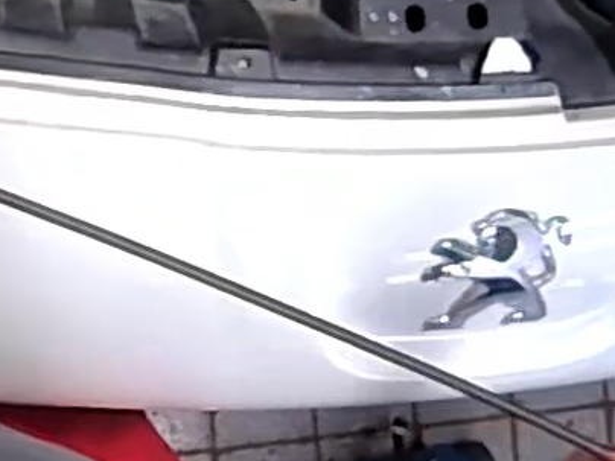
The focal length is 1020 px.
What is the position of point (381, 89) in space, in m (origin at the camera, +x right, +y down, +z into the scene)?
(0.040, -0.081, 0.584)

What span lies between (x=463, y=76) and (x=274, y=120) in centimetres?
11.2

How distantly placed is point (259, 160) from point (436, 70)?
113 mm

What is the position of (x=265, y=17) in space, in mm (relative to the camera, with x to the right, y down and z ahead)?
(-26, -130, 616)

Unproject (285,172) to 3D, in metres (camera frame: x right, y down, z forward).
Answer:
(-0.014, -0.034, 0.591)

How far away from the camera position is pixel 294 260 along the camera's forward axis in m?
0.61

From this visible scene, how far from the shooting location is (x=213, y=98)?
0.56m

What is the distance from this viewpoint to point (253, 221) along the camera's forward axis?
1.956 ft

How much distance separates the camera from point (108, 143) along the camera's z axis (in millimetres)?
563

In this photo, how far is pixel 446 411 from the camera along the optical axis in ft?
5.19

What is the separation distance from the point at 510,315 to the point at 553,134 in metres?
0.12

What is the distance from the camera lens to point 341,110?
58.2 centimetres

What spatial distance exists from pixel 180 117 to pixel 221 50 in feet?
0.15

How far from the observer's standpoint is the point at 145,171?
572 mm

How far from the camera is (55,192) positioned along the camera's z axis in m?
0.56

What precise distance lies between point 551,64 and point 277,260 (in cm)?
20.5

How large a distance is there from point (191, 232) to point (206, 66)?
97 millimetres

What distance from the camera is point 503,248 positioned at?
617mm
